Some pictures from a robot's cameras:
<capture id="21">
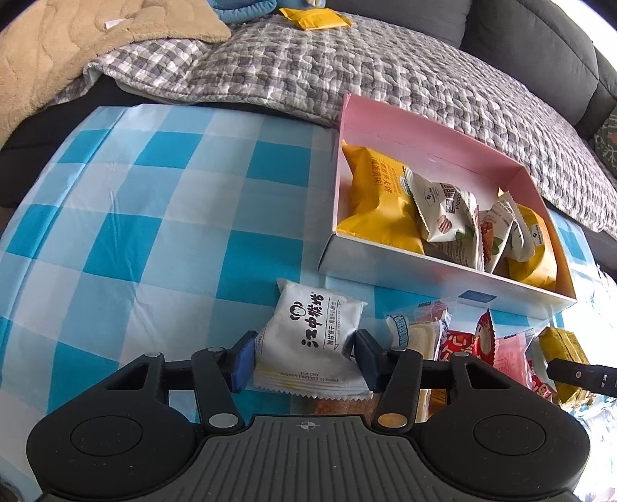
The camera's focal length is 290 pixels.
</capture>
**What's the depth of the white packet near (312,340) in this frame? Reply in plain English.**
Somewhere near 137 mm.

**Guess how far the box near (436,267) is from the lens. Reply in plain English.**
The camera is 173 mm from the box near (436,267).

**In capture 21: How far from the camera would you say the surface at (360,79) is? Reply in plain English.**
About 287 mm.

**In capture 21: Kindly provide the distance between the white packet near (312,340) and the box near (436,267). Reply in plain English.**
Estimated: 95 mm.

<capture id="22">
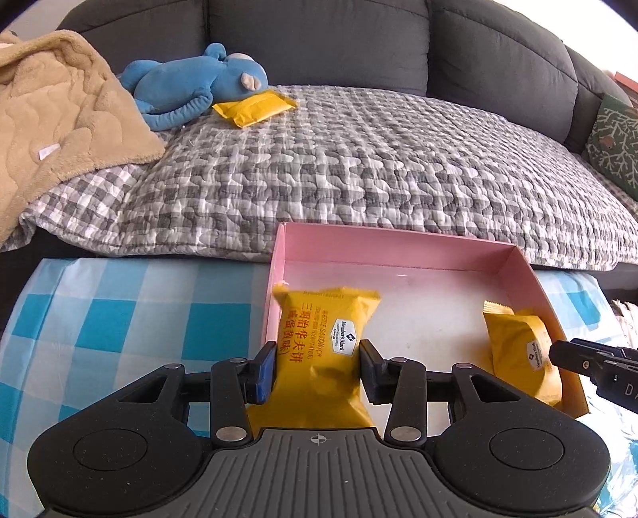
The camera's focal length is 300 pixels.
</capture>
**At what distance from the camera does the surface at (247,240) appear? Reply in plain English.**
About 280 mm.

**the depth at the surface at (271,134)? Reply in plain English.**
I'd estimate 363 mm.

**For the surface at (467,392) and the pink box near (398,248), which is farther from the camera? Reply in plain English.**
The pink box near (398,248), I'd say.

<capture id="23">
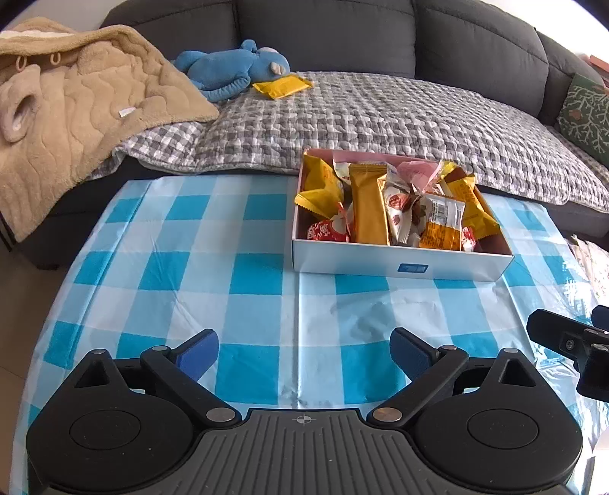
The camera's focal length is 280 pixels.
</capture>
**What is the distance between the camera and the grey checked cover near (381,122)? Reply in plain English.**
Depth: 434 mm.

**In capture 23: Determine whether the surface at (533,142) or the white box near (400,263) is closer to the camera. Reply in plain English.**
The white box near (400,263) is nearer.

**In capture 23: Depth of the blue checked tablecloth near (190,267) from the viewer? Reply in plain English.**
That's 307 mm.

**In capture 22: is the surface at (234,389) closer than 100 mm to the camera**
yep

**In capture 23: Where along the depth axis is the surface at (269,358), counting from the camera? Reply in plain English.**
244 mm, roughly.

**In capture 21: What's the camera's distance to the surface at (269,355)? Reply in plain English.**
Its depth is about 132 mm.

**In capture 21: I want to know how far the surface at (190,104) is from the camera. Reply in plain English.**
282 mm from the camera.

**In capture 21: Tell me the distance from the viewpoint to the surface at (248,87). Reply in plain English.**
272 mm or so.

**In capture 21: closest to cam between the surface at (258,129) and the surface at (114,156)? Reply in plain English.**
The surface at (114,156) is closest.

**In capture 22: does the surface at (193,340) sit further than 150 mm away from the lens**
yep

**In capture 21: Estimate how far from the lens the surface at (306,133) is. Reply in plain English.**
Maybe 287 mm.

